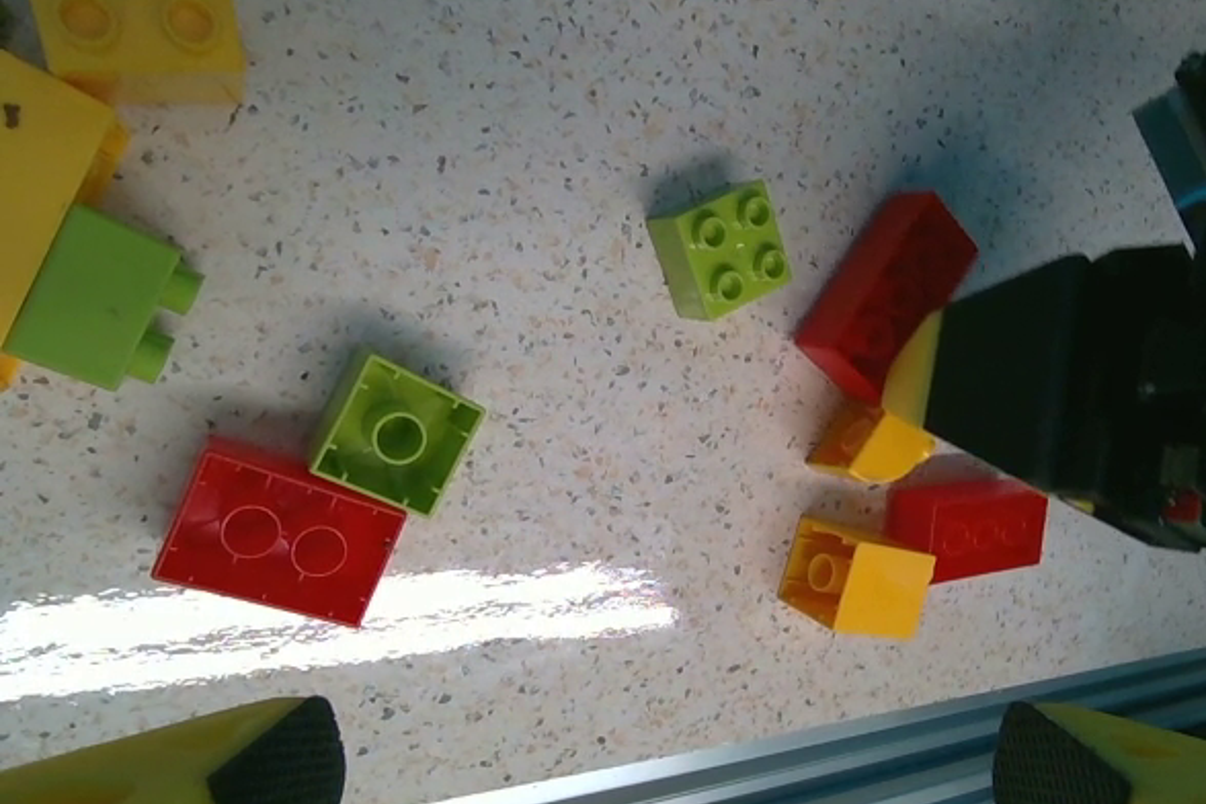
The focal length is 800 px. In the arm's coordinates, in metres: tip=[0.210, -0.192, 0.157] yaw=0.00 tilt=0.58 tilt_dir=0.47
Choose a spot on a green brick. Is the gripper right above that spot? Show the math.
Green brick: at (107, 275)
Where the gripper would land: (420, 490)
Error right in the picture ≈ -0.059 m
Error up in the picture ≈ 0.053 m
Picture right, in the arm's axes = (cos(yaw), sin(yaw)) = (cos(0.00), sin(0.00)) = (1.000, 0.000)
Picture up, in the arm's axes = (-sin(yaw), cos(yaw)) = (0.000, 1.000)
Move = error right · picture right + error up · picture up = -0.059 · (1.000, 0.000) + 0.053 · (0.000, 1.000) = (-0.059, 0.053) m
New position = tip + move = (0.210, -0.192) + (-0.059, 0.053) = (0.151, -0.139) m
Distance to move = √((-0.059)² + 0.053²) = 0.079 m
Lined up (within 0.02 m)? 0.079 ≥ 0.02, so no
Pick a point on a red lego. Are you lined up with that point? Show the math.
Red lego: at (267, 532)
Where the gripper would land: (420, 490)
Error right in the picture ≈ -0.036 m
Error up in the picture ≈ -0.006 m
Picture right, in the arm's axes = (cos(yaw), sin(yaw)) = (cos(0.00), sin(0.00)) = (1.000, 0.000)
Picture up, in the arm's axes = (-sin(yaw), cos(yaw)) = (0.000, 1.000)
Move = error right · picture right + error up · picture up = -0.036 · (1.000, 0.000) + (-0.006) · (0.000, 1.000) = (-0.036, -0.006) m
New position = tip + move = (0.210, -0.192) + (-0.036, -0.006) = (0.174, -0.198) m
Distance to move = √((-0.036)² + (-0.006)²) = 0.036 m
Lined up (within 0.02 m)? 0.036 ≥ 0.02, so no
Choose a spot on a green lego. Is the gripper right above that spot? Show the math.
Green lego: at (722, 259)
Where the gripper would land: (420, 490)
Error right in the picture ≈ 0.090 m
Error up in the picture ≈ 0.055 m
Picture right, in the arm's axes = (cos(yaw), sin(yaw)) = (cos(0.00), sin(0.00)) = (1.000, 0.000)
Picture up, in the arm's axes = (-sin(yaw), cos(yaw)) = (0.000, 1.000)
Move = error right · picture right + error up · picture up = 0.090 · (1.000, 0.000) + 0.055 · (0.000, 1.000) = (0.090, 0.055) m
New position = tip + move = (0.210, -0.192) + (0.090, 0.055) = (0.300, -0.137) m
Distance to move = √(0.090² + 0.055²) = 0.105 m
Lined up (within 0.02 m)? 0.105 ≥ 0.02, so no
